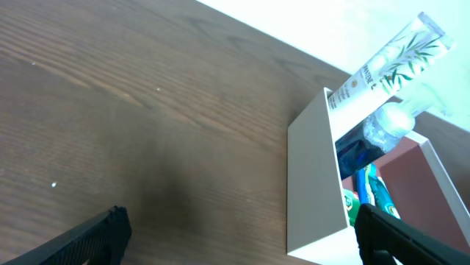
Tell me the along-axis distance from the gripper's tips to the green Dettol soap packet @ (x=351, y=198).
0.162 metres
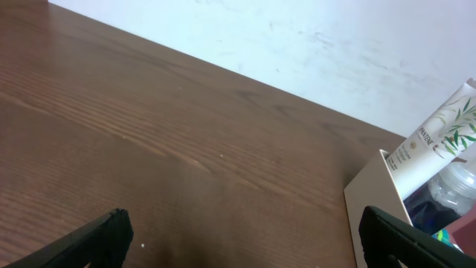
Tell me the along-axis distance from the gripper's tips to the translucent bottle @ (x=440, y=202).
0.141 metres
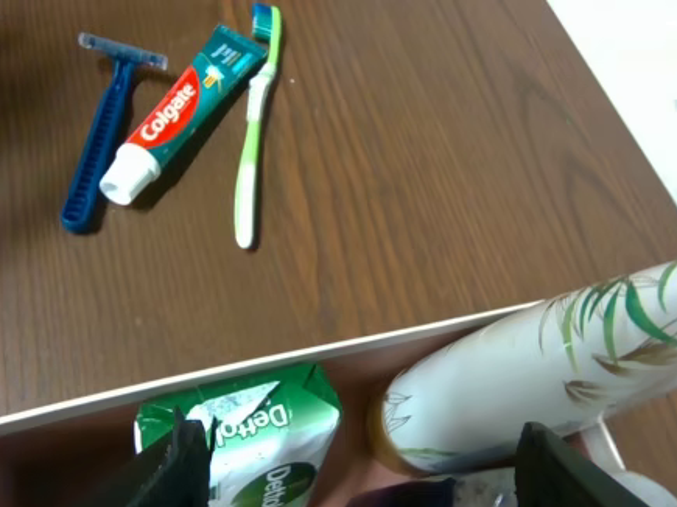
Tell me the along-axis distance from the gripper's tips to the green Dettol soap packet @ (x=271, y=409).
0.043 metres
